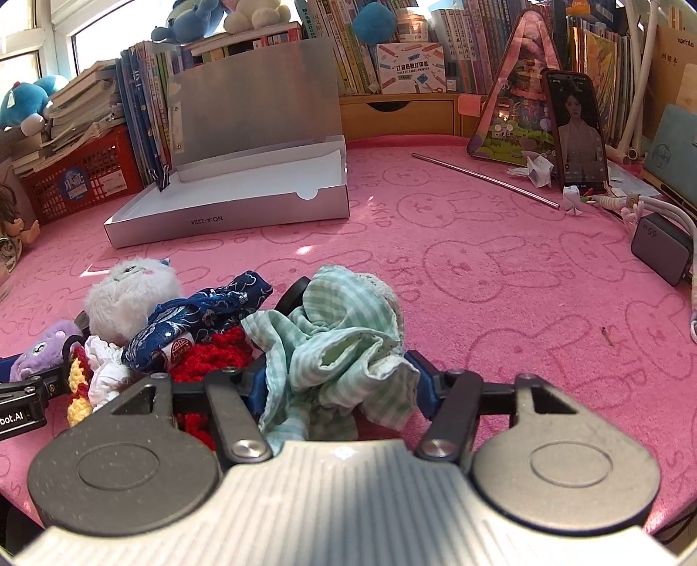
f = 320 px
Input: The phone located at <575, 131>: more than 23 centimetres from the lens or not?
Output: yep
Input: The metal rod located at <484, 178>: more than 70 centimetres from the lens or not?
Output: nope
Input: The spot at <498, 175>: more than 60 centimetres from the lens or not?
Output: nope
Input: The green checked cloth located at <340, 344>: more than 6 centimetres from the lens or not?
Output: yep
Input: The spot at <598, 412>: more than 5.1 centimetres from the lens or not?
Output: yep
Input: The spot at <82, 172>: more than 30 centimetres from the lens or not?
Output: yep
